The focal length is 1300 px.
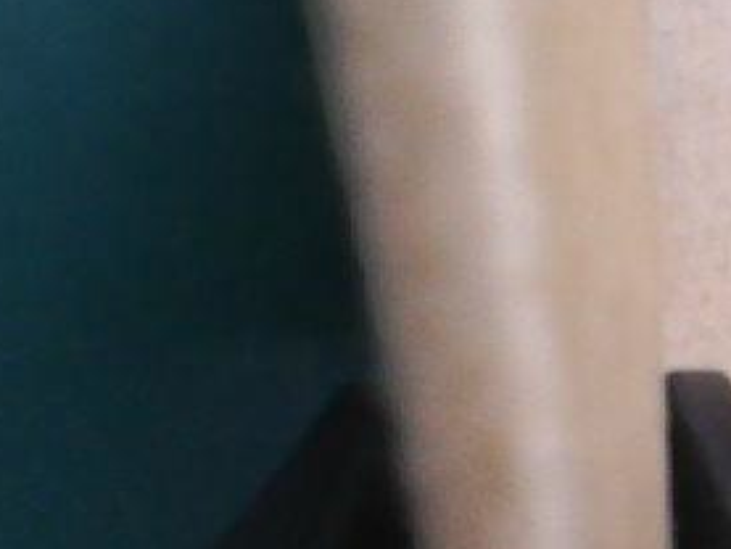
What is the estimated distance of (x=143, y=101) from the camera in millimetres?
142

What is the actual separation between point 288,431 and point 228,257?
0.024 metres

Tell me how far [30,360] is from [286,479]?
6.2 cm

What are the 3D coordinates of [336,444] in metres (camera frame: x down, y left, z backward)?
(0.013, 0.002, -0.105)

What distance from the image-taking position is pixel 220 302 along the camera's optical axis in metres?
0.152

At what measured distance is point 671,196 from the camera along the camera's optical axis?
15.1 centimetres

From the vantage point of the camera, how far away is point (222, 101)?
0.142 meters

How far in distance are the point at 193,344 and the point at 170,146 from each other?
24 mm

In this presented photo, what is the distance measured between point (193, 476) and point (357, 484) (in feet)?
0.217

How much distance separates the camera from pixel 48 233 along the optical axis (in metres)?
0.147

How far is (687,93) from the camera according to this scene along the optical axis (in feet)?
0.479

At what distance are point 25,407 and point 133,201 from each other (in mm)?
28

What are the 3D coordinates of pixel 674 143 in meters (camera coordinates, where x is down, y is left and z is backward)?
(-0.015, -0.036, -0.149)

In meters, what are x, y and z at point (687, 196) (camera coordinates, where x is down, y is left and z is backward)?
(-0.009, -0.038, -0.151)

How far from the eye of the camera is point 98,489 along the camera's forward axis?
161mm

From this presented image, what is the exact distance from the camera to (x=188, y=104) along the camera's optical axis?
142 millimetres

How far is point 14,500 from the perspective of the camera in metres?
0.161

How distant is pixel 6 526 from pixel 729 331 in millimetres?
88
